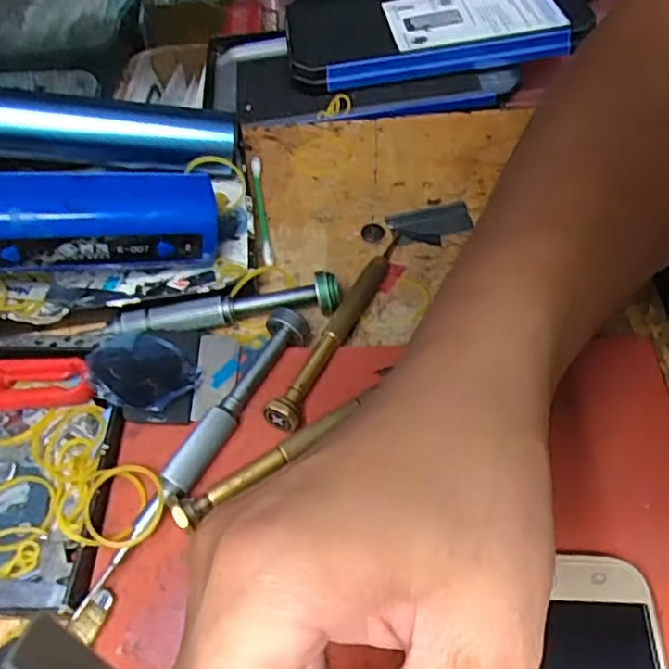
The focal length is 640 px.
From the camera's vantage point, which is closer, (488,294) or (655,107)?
(488,294)

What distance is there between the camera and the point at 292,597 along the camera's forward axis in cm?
12.7

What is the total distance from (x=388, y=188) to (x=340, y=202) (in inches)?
1.00

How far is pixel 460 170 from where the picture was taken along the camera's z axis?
313 mm

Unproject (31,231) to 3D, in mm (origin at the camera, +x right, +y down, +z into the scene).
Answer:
(-114, -39, 241)

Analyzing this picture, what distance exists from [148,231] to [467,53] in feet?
0.685

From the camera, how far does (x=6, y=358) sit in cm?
25.0

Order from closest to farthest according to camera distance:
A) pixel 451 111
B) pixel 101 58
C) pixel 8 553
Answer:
pixel 8 553
pixel 451 111
pixel 101 58

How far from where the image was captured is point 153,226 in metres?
0.258

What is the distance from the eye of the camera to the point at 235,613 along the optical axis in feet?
0.413

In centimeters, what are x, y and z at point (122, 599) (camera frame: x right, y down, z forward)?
(-6.9, 8.6, 20.8)

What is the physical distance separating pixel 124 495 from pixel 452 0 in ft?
1.108

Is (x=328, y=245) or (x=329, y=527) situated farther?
(x=328, y=245)

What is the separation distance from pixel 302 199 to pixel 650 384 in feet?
0.569

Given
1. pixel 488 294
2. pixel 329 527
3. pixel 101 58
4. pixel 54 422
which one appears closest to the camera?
pixel 329 527

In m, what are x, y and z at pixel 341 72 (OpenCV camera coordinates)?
(0.004, -0.144, 0.351)

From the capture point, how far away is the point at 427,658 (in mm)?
139

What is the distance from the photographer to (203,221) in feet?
0.872

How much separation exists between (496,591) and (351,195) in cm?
21.1

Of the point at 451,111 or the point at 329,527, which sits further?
the point at 451,111

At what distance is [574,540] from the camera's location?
210 millimetres

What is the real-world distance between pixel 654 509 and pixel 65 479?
205 millimetres

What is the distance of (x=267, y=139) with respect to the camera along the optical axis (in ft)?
1.097
